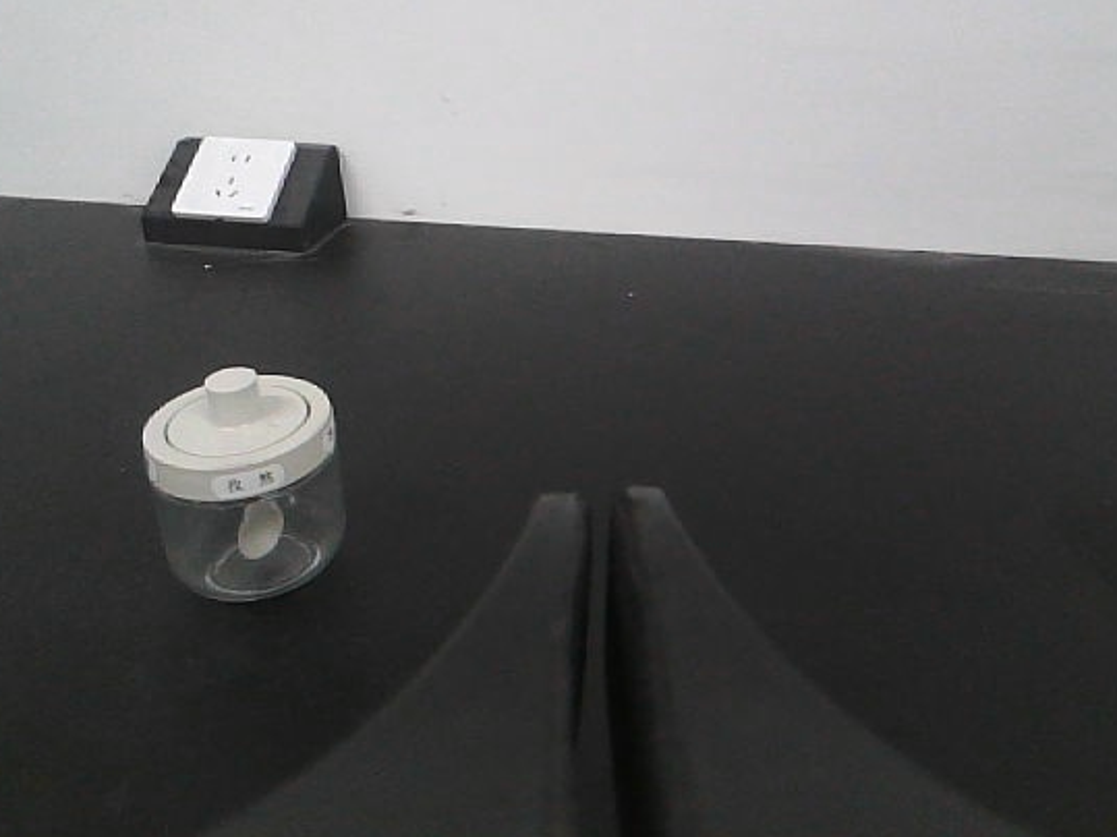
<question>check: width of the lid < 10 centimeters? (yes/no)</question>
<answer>Yes</answer>
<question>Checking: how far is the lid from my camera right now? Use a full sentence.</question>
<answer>The range from the camera to the lid is 44.0 centimeters.</answer>
